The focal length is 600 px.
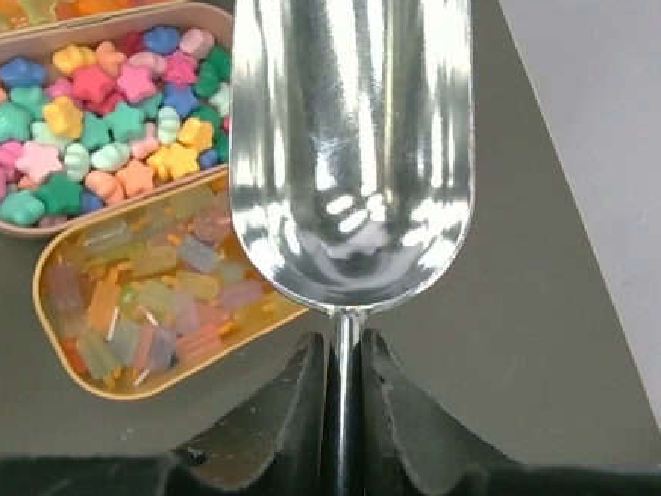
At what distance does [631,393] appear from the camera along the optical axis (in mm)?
612

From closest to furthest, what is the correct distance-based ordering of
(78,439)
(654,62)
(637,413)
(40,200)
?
(40,200), (78,439), (654,62), (637,413)

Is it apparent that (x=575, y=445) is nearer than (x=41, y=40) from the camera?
No

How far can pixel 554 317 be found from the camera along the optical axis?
563 mm

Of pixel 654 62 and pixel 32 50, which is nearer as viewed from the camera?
pixel 32 50

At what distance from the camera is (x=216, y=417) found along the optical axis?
1.291ft

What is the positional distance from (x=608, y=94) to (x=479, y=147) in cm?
12.5

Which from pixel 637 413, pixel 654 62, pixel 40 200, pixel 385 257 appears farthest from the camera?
pixel 637 413

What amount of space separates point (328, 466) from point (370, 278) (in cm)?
4.1

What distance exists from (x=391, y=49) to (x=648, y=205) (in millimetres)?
486

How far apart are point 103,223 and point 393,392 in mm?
274

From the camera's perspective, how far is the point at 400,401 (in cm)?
9.7

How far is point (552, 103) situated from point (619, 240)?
0.15 meters

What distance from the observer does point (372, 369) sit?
0.11 metres

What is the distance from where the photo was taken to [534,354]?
21.50 inches

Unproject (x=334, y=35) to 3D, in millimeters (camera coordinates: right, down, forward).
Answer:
(1, -50, 141)

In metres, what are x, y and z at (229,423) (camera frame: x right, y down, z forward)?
(-0.015, 0.026, 0.089)

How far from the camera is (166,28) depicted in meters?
0.37

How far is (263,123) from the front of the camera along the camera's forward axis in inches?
5.49

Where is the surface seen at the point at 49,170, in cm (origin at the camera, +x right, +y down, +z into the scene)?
(-15.3, -4.2, 33.1)

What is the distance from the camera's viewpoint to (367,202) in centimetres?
13.5

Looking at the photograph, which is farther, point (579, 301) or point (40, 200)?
point (579, 301)

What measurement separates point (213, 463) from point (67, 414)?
0.32 metres
